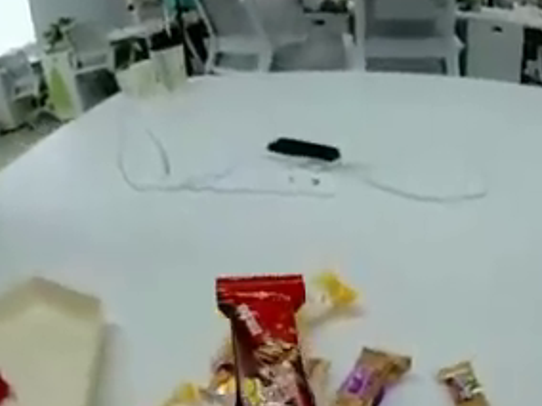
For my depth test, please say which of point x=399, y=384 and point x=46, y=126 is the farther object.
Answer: Point x=46, y=126.
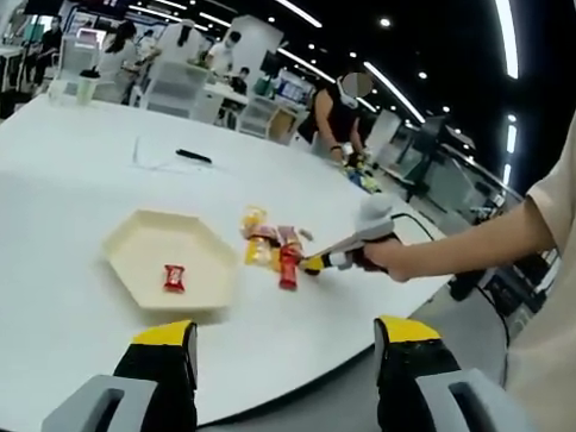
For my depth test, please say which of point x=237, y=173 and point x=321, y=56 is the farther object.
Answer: Point x=321, y=56.
